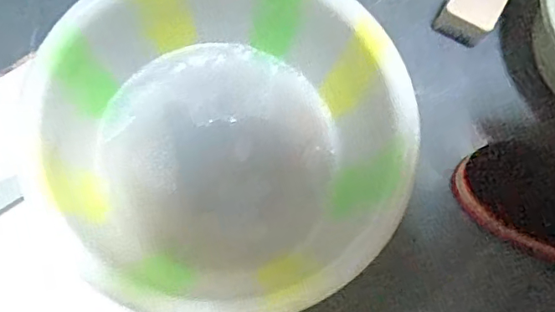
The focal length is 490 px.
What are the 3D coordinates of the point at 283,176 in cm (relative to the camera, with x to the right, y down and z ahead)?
(0.5, 2.3, 55.1)

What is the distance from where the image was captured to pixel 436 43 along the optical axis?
0.63 metres

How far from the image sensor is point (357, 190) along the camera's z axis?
497 mm

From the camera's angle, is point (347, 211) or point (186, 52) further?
point (186, 52)

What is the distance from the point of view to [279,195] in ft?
1.79

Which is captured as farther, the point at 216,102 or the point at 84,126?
the point at 216,102

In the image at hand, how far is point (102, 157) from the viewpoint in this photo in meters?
0.51

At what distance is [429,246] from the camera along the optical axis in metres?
0.55

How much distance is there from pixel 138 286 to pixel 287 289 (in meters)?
0.13

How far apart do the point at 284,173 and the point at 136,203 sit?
16.4 cm

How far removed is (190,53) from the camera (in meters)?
0.57

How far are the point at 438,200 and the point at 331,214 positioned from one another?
125mm

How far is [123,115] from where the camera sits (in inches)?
21.00

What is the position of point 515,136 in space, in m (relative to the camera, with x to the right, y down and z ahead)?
(0.259, -0.020, 0.564)

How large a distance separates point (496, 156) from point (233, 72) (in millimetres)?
303

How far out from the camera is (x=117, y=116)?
0.53 metres

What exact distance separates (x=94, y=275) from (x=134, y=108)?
20.6 centimetres

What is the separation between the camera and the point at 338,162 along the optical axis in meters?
0.55

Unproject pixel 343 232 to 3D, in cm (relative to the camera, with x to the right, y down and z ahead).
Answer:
(6.2, 7.2, 47.1)

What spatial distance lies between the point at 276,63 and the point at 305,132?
0.09 meters
